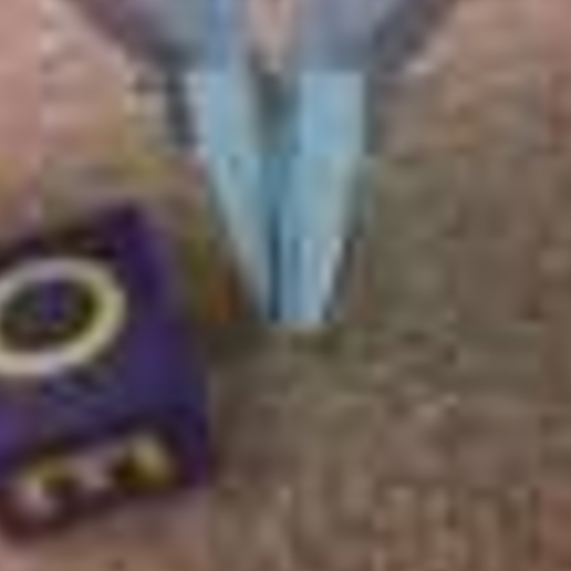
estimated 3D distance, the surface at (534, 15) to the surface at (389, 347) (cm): 8.5
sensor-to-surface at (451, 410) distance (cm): 18.0
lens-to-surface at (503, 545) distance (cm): 16.8
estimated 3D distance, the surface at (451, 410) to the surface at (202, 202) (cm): 6.2
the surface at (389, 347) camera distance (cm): 18.7
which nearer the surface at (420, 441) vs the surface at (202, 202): surface at (420, 441)
